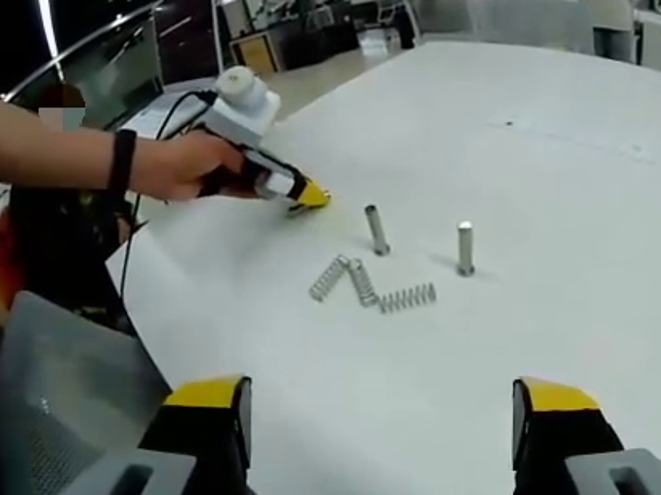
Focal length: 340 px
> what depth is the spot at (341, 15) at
around 4.40 metres
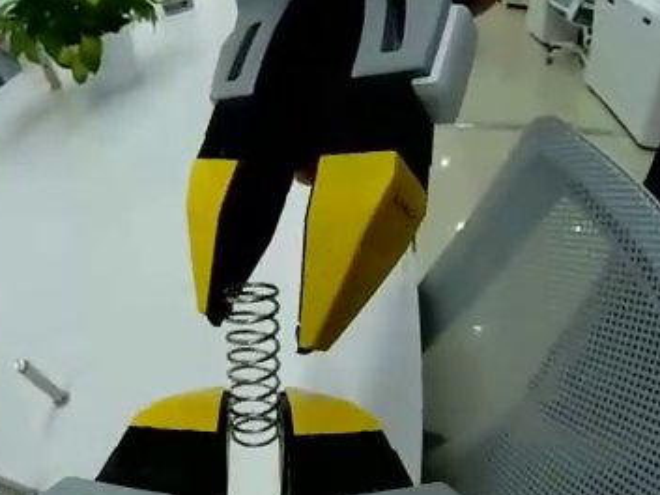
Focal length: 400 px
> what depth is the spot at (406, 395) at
around 0.26 metres
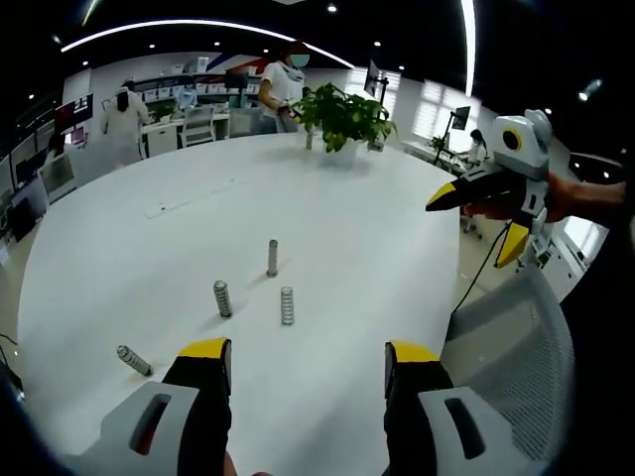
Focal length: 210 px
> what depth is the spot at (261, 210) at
around 0.43 metres
